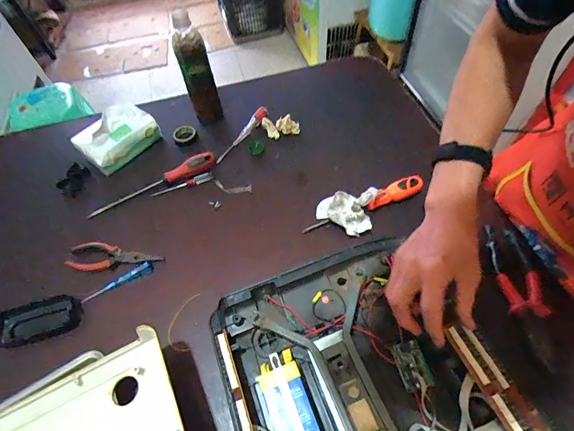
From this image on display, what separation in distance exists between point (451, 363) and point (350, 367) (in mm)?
118

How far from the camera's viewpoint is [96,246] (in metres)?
0.545

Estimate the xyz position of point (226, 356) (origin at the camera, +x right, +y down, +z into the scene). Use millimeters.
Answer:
(-75, 173, 401)

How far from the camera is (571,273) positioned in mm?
445

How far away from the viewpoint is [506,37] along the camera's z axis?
35.9 centimetres

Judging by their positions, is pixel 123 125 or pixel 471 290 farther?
pixel 123 125

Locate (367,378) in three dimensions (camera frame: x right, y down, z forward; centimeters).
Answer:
(9.4, 18.9, 37.8)

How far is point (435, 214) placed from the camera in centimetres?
40.1

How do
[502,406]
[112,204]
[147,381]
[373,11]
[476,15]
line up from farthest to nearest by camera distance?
[373,11], [476,15], [112,204], [147,381], [502,406]

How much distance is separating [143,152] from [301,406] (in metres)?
0.569

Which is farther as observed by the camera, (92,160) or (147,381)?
(92,160)

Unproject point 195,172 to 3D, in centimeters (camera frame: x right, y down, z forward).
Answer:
(-17.5, -8.2, 62.4)

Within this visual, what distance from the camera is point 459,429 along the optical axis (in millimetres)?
359

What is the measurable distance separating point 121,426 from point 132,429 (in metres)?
0.014

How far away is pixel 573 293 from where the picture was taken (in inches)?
17.82

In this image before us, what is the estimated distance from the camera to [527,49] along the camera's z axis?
14.41 inches

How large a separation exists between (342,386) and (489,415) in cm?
16.2

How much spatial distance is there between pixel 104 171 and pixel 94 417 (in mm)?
443

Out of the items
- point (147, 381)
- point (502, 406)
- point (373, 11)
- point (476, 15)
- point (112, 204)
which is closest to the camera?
point (502, 406)

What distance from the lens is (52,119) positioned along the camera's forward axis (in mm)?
1594

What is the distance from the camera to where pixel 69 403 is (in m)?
0.388

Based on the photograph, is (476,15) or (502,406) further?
(476,15)

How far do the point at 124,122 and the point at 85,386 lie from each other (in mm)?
478
